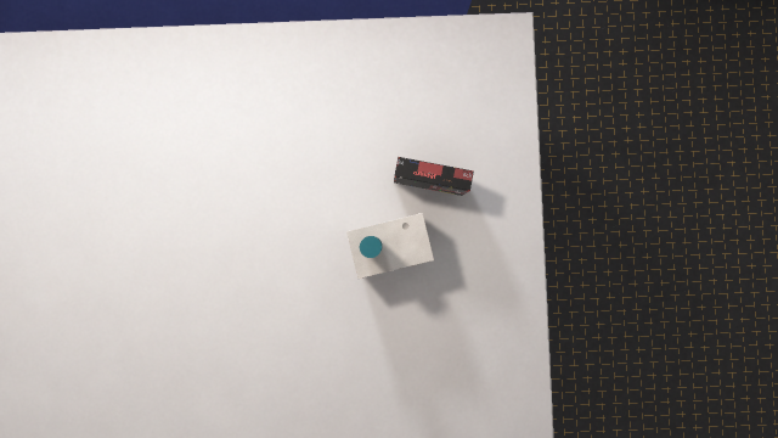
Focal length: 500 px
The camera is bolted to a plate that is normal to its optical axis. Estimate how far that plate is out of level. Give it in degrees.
about 2 degrees

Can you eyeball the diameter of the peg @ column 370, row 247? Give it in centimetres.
about 2.1 centimeters

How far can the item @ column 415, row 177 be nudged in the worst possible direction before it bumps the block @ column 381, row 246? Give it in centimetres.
about 3.2 centimeters

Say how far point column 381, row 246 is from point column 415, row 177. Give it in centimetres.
about 9.8 centimeters

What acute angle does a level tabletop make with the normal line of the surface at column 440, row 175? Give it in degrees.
about 90 degrees

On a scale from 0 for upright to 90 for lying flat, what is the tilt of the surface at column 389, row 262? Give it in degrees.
about 90 degrees

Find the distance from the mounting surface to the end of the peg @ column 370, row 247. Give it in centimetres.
about 5.4 centimeters

